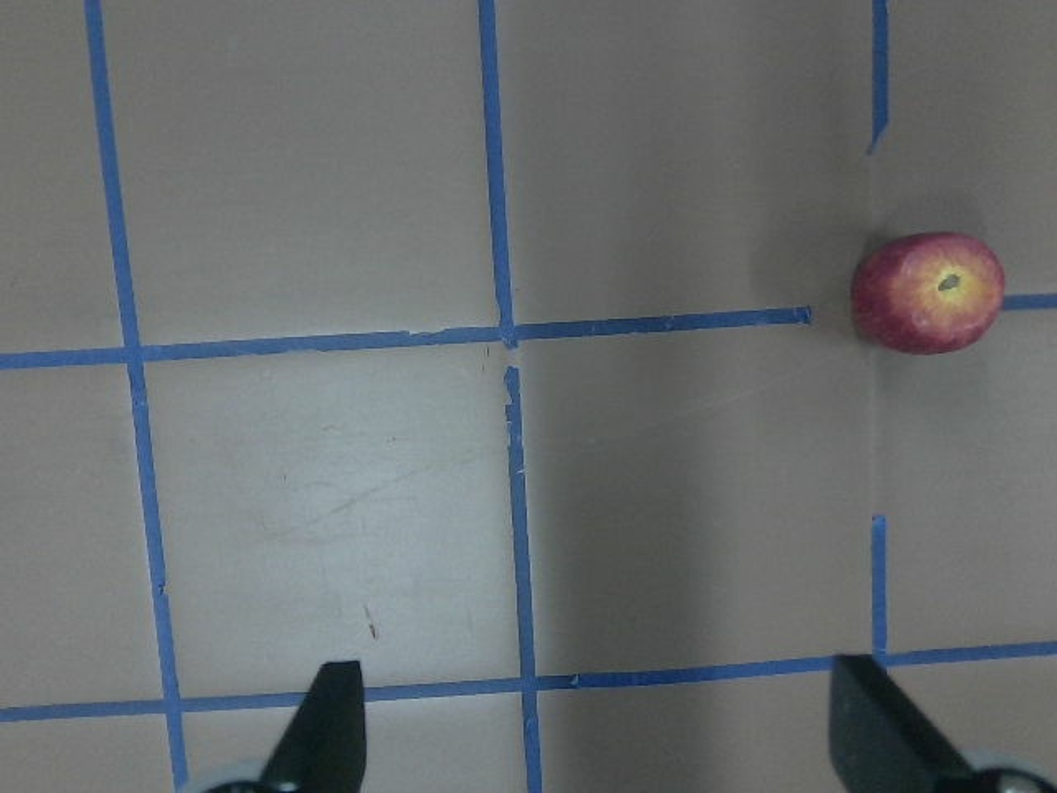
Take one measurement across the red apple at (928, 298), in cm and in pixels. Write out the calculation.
Actual span ≈ 6.8 cm
Edge pixels: (928, 233), (928, 352)
Span in pixels = 352 − 233 = 119 px
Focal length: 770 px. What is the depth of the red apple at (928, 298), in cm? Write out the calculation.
Distance from the camera = focal length × actual span / span in pixels = 770 × 6.8 / 119 = 44.0 cm
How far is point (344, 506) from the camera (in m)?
0.50
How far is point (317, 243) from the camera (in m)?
0.48
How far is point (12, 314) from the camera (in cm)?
48.1
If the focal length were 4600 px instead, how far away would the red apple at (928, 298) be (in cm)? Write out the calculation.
Distance from the camera = focal length × actual span / span in pixels = 4600 × 6.8 / 119 = 262.9 cm
